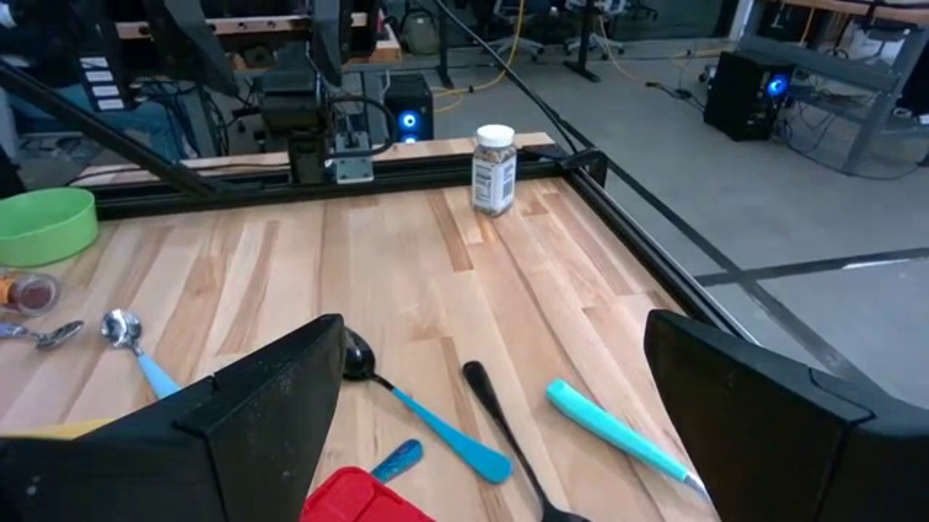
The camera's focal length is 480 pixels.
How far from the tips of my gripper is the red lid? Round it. 17 centimetres
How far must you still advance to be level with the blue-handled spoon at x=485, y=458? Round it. 16 centimetres
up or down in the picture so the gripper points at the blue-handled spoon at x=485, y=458 down
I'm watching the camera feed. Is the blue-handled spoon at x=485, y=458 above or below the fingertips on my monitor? below
